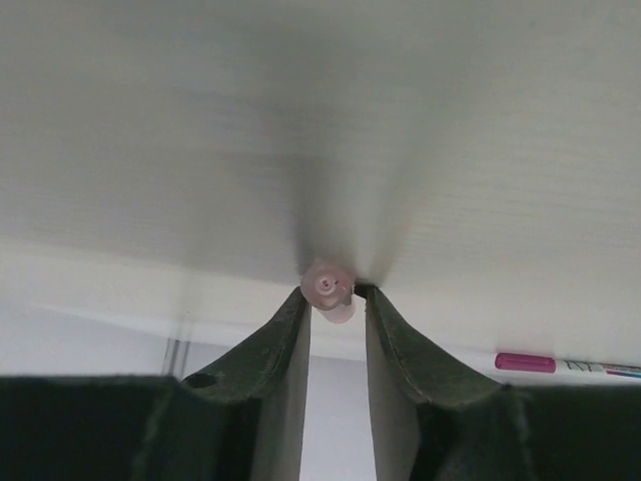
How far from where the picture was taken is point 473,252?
93 mm

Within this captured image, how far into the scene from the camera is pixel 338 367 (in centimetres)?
76.0

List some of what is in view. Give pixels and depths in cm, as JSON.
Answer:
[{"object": "small pink cap", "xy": [328, 289], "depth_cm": 12.2}]

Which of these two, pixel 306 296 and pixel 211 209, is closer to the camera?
pixel 211 209

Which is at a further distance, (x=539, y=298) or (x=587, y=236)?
(x=539, y=298)

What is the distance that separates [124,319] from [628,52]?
0.464 metres

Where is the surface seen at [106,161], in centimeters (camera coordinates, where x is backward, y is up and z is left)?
(-7.4, 1.3, 3.6)

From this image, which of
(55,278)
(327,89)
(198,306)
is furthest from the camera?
(198,306)

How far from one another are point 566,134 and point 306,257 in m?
0.075

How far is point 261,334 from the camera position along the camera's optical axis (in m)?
0.097

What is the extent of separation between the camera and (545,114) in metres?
0.046

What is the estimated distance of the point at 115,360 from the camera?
552mm

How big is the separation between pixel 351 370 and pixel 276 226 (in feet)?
2.311

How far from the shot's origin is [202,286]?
0.580 ft

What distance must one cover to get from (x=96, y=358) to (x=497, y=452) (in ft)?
1.824

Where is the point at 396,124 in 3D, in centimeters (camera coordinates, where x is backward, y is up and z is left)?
(-5.3, 1.4, -0.9)

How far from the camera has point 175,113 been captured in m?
0.058

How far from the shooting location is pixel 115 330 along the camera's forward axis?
21.30 inches
